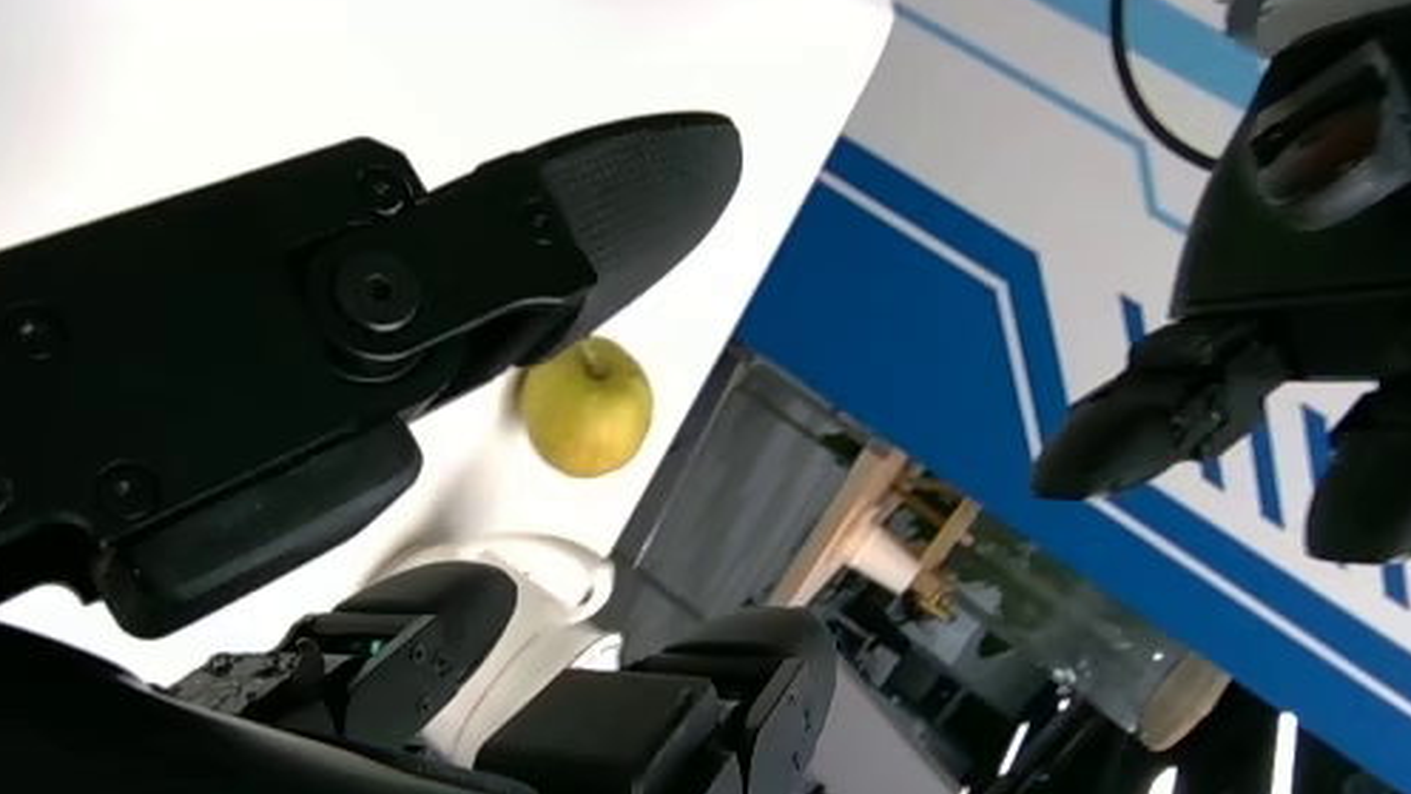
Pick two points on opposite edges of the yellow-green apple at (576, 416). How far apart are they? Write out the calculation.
True size ≈ 6.1 cm
Endpoints: (527, 441), (649, 380)
Size in pixels = sqrt((649 - 527)^2 + (441 - 380)^2) = 136 px
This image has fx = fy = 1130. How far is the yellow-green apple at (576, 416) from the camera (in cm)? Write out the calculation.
Depth = focal length * true size / size in pixels = 1130 * 6.1 / 136 = 50.7 cm
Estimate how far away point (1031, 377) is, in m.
1.159
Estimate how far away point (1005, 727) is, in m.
4.939
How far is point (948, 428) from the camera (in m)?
1.214
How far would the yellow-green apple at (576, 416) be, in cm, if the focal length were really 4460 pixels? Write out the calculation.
Depth = focal length * true size / size in pixels = 4460 * 6.1 / 136 = 200.0 cm
